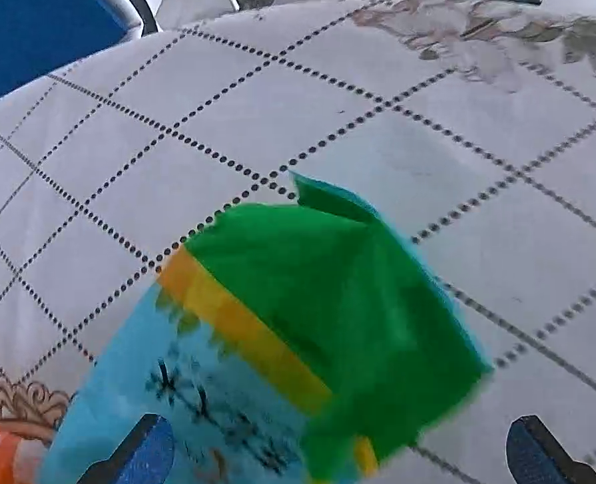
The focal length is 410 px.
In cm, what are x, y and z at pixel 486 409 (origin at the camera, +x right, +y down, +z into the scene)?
(8.0, 7.0, 15.1)

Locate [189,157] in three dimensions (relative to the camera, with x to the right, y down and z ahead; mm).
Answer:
(-62, -49, 226)

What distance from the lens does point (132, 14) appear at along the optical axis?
0.782m

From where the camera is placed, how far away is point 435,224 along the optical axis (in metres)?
0.180

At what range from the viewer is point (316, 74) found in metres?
0.221

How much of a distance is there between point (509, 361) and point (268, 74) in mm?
199

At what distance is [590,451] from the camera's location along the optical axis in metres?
0.132

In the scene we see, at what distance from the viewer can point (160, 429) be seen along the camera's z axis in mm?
100

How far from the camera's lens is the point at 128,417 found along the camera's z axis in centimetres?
13.1

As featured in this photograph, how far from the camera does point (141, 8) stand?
31.75 inches

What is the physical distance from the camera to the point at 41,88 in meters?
0.292

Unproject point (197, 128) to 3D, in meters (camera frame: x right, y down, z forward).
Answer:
(-0.059, -0.067, 0.230)

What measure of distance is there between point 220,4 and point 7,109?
3.965 feet

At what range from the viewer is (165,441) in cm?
10.2
